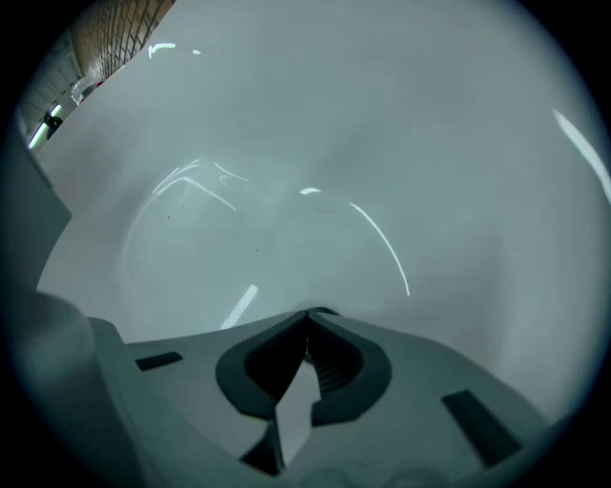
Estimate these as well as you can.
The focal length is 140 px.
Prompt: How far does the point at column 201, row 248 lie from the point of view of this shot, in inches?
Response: 8.1 in

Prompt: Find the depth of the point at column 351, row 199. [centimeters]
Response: 19.3 cm

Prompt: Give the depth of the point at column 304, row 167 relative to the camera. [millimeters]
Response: 208 mm

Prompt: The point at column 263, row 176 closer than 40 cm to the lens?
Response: yes

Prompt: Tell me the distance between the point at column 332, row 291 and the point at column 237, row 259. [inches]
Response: 5.4 in

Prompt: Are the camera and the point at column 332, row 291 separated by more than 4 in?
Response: yes

